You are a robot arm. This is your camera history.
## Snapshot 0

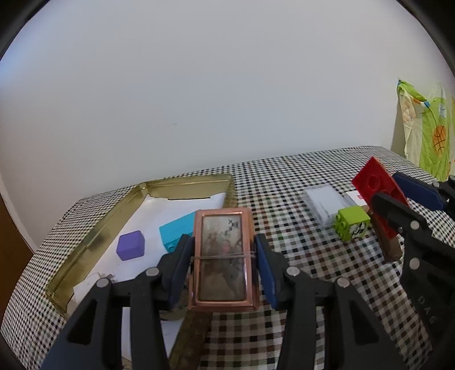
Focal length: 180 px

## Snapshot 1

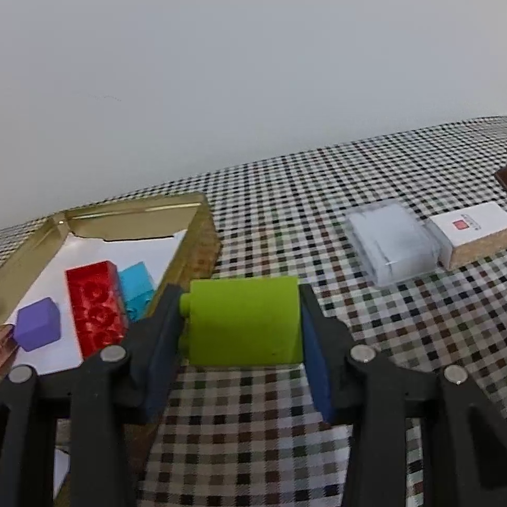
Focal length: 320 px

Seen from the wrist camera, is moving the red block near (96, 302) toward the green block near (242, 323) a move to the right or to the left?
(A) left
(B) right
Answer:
B
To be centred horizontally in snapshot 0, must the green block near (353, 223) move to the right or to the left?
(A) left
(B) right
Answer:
A
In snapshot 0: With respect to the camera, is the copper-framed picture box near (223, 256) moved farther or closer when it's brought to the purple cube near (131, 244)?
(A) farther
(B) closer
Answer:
A
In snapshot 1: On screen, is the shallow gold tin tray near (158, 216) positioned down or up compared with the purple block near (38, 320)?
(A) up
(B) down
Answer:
A
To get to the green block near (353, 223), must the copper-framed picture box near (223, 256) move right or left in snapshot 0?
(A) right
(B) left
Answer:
A
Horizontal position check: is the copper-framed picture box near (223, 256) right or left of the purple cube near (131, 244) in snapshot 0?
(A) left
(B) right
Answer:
B
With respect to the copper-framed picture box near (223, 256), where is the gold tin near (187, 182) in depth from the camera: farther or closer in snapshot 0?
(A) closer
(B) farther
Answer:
B
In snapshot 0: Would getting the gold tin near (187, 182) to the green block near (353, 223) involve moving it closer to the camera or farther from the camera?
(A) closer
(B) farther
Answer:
A
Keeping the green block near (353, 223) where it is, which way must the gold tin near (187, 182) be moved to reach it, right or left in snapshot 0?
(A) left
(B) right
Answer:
B
